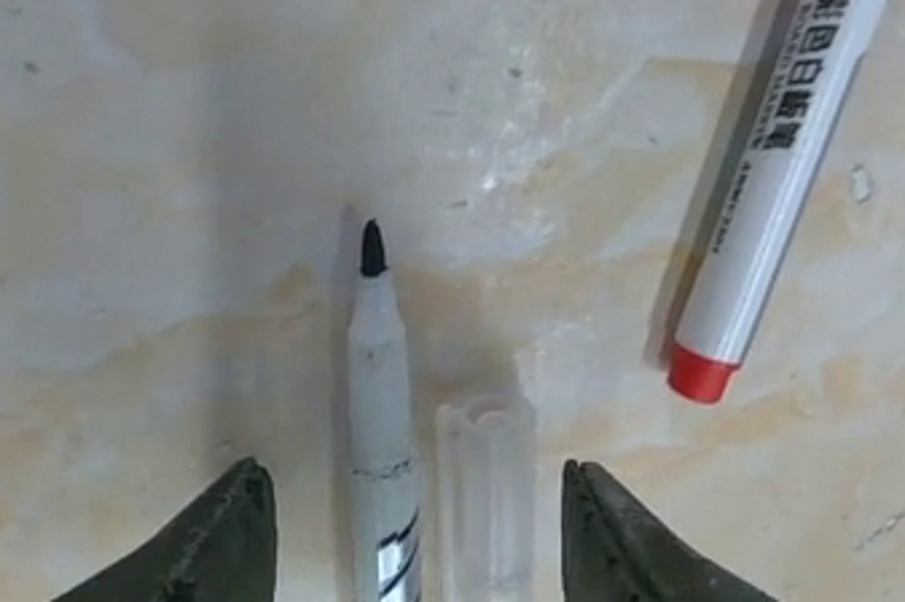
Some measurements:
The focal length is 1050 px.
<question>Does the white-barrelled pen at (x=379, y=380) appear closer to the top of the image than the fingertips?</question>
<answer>Yes.</answer>
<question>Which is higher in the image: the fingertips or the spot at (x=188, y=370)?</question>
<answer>The spot at (x=188, y=370).</answer>
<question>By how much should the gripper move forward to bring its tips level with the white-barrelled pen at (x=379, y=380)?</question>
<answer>Approximately 0.008 m.</answer>
